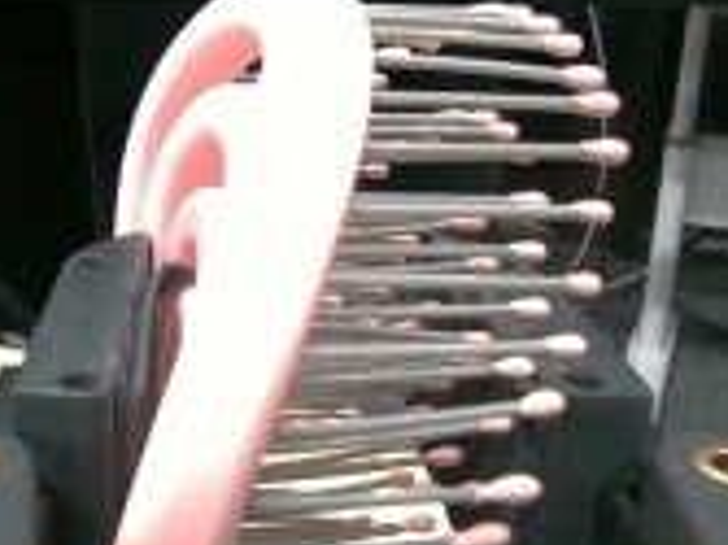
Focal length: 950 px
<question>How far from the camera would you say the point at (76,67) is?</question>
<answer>Close to 126.8 cm.</answer>
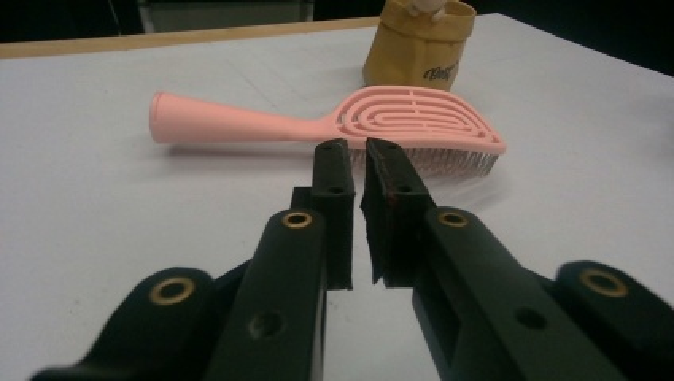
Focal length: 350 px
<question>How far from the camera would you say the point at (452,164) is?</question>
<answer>Close to 22.5 cm.</answer>
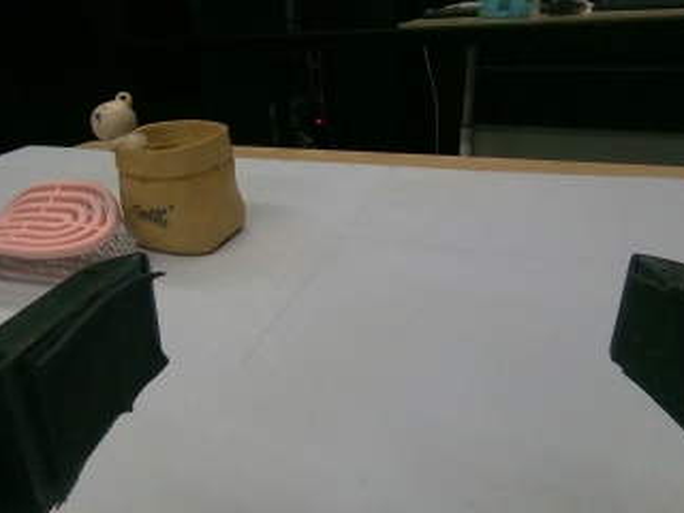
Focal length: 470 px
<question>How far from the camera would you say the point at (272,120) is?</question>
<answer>Close to 178.7 cm.</answer>
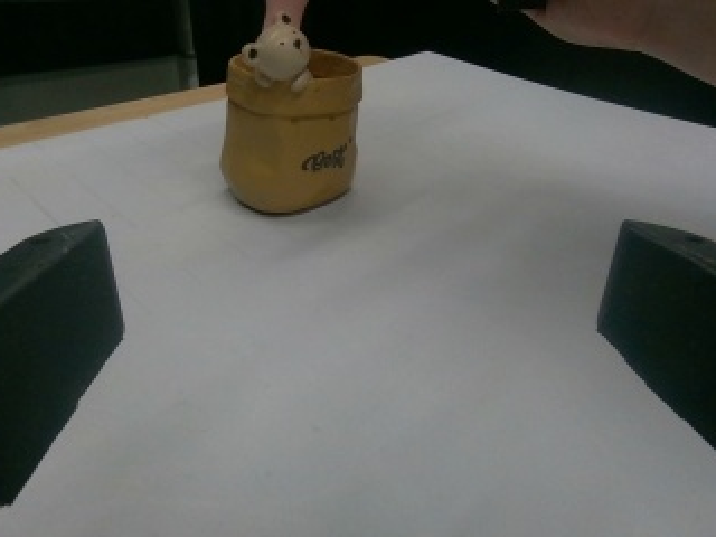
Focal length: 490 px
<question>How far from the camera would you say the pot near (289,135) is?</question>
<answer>Close to 26.0 cm.</answer>
